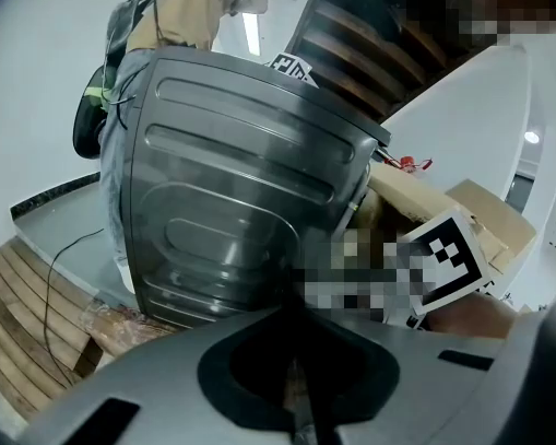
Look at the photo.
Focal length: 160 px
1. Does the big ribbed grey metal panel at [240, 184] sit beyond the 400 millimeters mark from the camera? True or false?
False.
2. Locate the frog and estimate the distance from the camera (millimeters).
The camera can't see the frog from here.
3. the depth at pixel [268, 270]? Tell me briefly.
About 418 millimeters from the camera.
